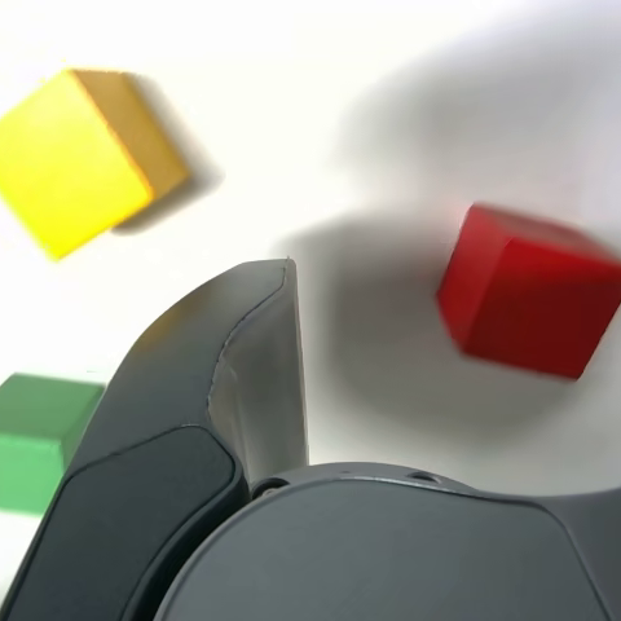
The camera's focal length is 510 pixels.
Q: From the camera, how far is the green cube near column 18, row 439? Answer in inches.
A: Maybe 7 in.
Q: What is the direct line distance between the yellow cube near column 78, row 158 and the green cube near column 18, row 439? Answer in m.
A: roughly 0.11 m
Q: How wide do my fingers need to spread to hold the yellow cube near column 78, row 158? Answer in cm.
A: About 5 cm.
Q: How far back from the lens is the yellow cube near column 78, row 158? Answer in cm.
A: Roughly 14 cm.
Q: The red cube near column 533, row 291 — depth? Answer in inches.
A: About 6 in.
